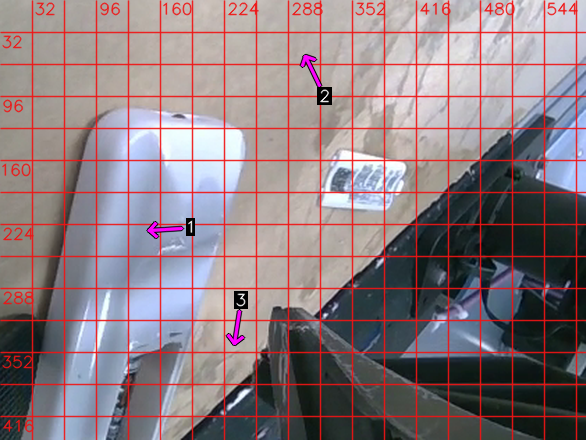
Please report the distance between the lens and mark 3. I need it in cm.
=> 23.8 centimeters
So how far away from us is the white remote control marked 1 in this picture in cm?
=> 13.6 centimeters
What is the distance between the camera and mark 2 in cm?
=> 19.4 centimeters
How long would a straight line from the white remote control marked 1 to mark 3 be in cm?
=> 11.3 centimeters
